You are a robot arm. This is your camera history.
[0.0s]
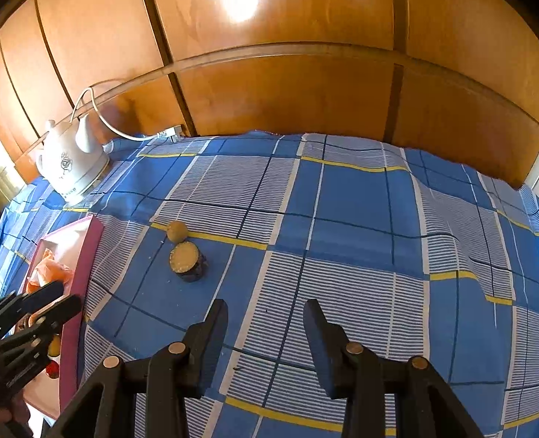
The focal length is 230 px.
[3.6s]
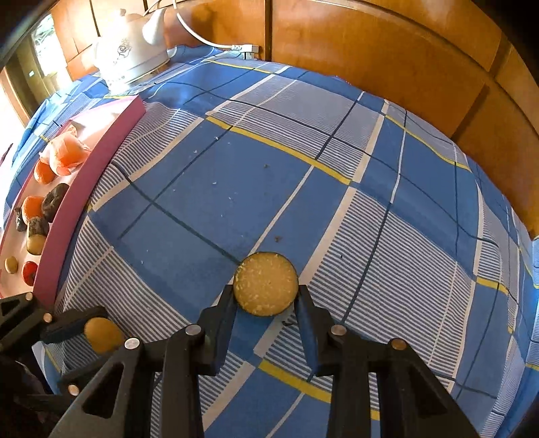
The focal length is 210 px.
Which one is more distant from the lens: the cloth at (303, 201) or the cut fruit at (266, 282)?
I think the cloth.
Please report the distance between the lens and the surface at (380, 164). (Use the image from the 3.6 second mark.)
It's roughly 17.6 centimeters from the lens.
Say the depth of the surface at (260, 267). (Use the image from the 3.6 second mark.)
10.8 centimeters from the camera.
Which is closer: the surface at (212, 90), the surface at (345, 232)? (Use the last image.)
I'd say the surface at (345, 232).
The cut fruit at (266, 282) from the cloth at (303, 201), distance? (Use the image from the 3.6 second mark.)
I get 7.8 centimeters.
